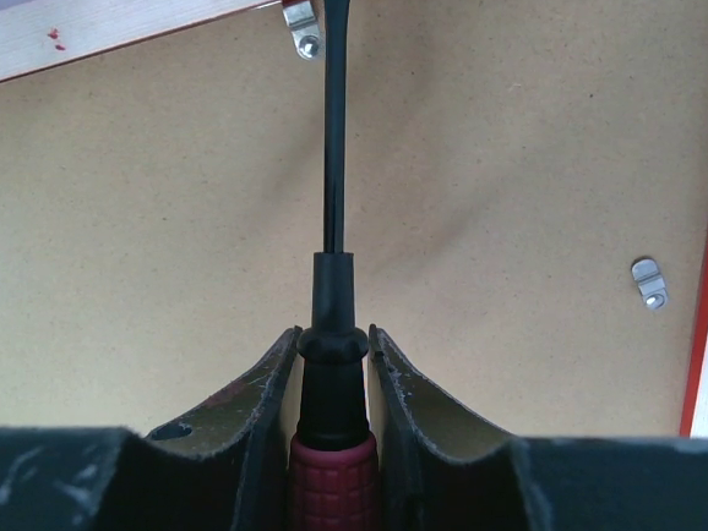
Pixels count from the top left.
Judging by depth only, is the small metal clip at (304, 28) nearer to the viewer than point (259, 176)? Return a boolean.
true
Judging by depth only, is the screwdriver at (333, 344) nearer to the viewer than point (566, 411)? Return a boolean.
true
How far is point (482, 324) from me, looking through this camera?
19.1cm
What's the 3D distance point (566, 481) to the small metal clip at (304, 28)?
14.2cm
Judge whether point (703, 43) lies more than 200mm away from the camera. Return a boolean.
false
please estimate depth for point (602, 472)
3.2cm
